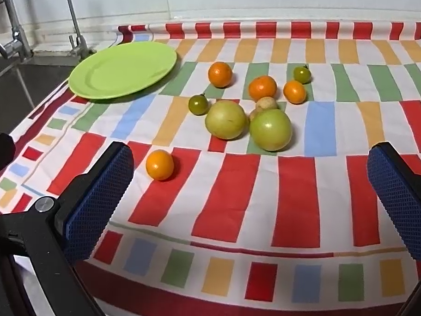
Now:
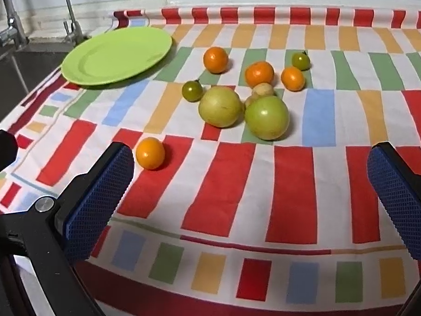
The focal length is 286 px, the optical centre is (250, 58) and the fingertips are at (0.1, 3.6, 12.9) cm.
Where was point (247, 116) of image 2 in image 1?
[251, 129]
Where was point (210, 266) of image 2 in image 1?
[220, 270]
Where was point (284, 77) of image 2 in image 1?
[286, 91]
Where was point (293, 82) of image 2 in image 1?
[295, 95]
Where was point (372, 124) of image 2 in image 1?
[371, 134]
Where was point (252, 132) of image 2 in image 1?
[256, 143]
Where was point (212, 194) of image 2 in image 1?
[220, 203]
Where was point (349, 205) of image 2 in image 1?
[350, 211]
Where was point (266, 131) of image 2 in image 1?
[270, 142]
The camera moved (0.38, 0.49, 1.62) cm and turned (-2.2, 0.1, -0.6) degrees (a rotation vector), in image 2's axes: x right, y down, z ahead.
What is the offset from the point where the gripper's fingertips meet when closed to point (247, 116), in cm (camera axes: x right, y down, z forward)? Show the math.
Match in image 1: (251, 129)
Lens distortion: small
Corrected for the turn = (251, 129) rotated by (2.2, -0.1, 0.6) degrees = (250, 117)
Parallax in x = 250 - 247 = 3 px, too small to triangulate
Depth by eye ≈ 31.3 cm
Right of the camera ≈ -0.4 cm
Down from the camera ≈ 6.5 cm
From the fingertips = (right, down, depth) - fingertips = (-0.4, 6.5, 31.3) - (0.1, 3.6, 12.9) = (-0.5, 2.9, 18.4) cm
Between the fingers? no
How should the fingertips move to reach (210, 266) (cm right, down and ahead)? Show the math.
Match in image 1: (220, 270)
Lens distortion: too large to triangulate
Depth by eye ≈ 18.6 cm
Right of the camera ≈ -3.2 cm
Down from the camera ≈ 16.9 cm
From the fingertips = (right, down, depth) - fingertips = (-3.2, 16.9, 18.6) - (0.1, 3.6, 12.9) = (-3.3, 13.3, 5.7) cm
Between the fingers? no
